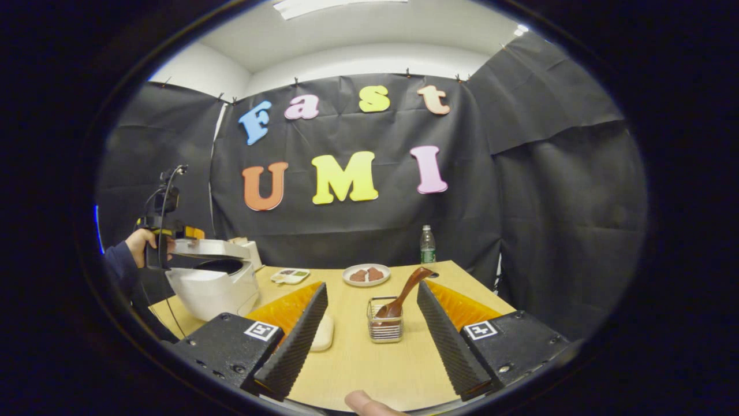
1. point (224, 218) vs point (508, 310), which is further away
Point (224, 218).
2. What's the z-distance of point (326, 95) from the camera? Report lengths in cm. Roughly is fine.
93 centimetres.
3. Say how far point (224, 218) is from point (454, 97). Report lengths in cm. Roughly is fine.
172 centimetres.
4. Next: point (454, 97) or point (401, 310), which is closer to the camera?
Point (401, 310).
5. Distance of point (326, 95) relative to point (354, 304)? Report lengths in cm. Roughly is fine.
125 centimetres.
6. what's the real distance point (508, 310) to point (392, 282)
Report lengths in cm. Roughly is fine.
44 centimetres.
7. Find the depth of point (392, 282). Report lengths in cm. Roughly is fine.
65 centimetres.
